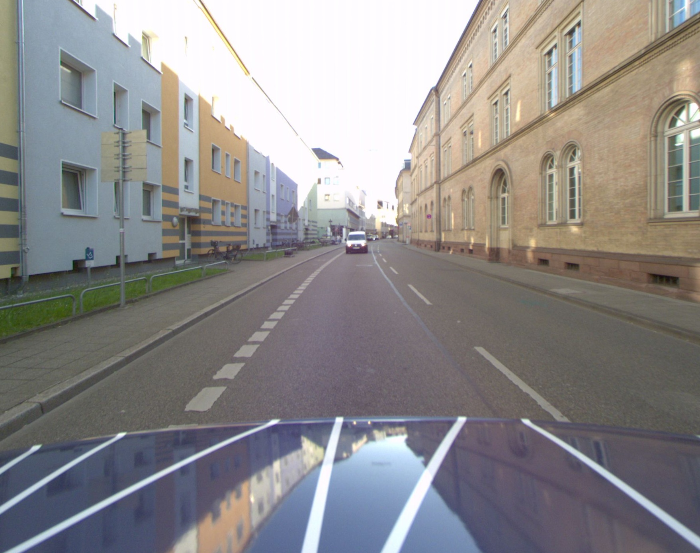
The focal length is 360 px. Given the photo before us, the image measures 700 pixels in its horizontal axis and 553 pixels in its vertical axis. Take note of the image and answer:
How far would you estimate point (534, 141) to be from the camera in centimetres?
1420

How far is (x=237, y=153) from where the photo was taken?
21.1m

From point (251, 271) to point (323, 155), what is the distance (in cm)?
5420

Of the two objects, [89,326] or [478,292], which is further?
[478,292]

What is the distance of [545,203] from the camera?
13874mm

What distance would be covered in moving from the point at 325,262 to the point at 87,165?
12740mm

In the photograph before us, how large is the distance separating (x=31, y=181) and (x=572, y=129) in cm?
1525

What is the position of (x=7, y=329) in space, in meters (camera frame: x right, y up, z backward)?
(-5.12, -0.77, -5.39)

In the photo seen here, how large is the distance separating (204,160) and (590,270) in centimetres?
1606

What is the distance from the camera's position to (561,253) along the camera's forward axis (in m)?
12.8

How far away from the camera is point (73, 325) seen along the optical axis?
19.9 ft

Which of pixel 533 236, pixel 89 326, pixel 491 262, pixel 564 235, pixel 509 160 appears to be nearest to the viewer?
pixel 89 326

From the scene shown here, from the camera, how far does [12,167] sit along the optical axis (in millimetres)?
7277

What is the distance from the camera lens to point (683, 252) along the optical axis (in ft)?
26.4

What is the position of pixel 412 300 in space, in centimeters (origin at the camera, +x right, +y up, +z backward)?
(150, -55, -897)

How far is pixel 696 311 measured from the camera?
766 centimetres

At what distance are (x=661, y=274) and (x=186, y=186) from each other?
53.9 feet

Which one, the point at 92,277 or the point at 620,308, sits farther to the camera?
the point at 92,277

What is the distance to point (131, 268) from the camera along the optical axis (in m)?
11.8

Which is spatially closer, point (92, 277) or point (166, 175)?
point (92, 277)

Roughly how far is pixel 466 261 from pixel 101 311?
1789cm

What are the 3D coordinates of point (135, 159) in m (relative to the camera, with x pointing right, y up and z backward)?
(-4.20, 2.29, -6.73)

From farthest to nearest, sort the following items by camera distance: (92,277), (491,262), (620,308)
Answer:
(491,262) → (92,277) → (620,308)
